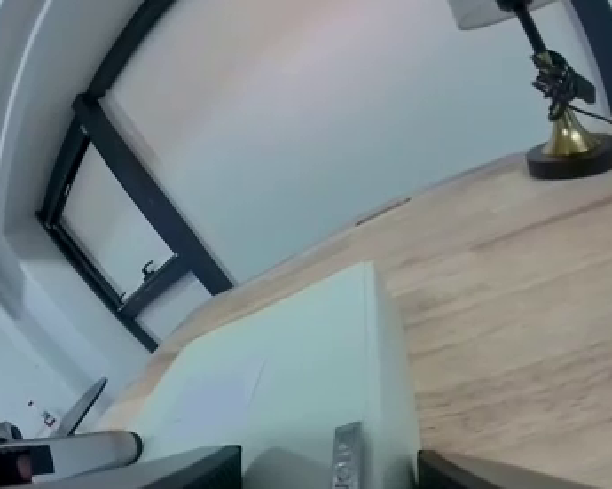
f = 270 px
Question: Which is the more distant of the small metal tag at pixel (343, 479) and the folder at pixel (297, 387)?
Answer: folder

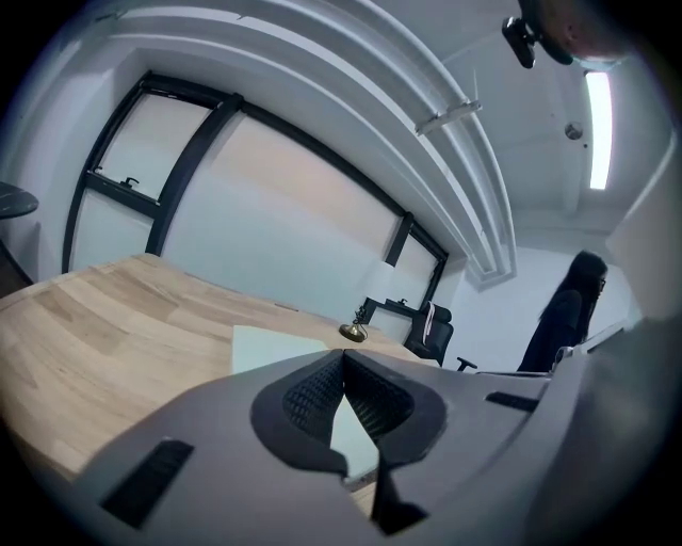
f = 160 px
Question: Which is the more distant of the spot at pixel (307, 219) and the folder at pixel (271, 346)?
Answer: spot at pixel (307, 219)

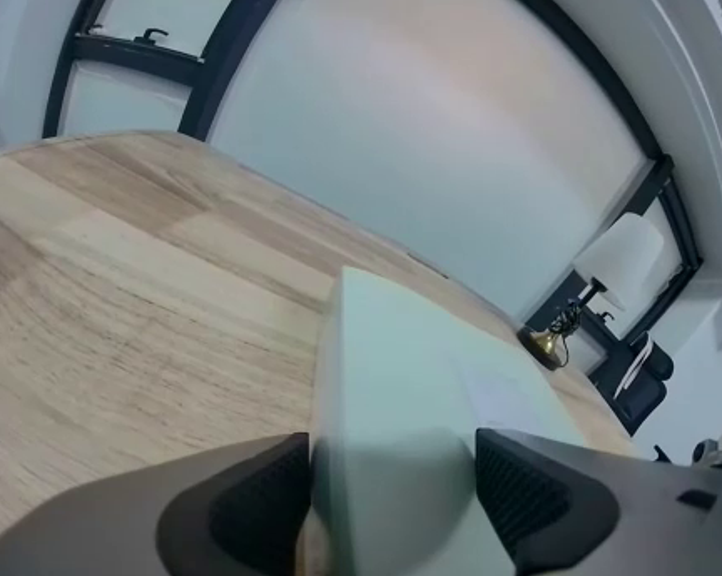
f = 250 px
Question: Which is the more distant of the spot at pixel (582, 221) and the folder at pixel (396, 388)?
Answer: spot at pixel (582, 221)

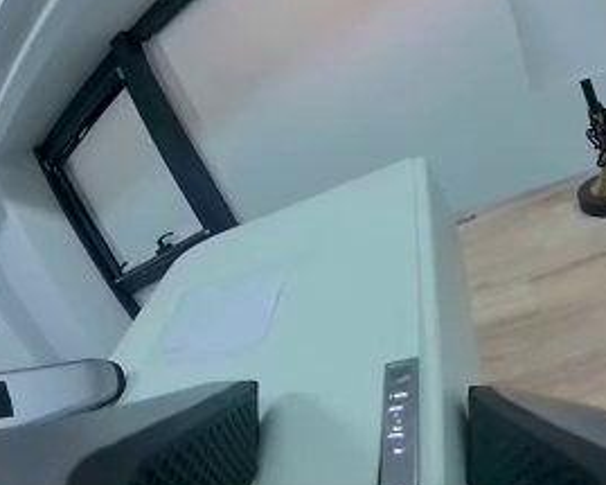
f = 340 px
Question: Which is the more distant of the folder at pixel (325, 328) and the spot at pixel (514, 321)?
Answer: spot at pixel (514, 321)

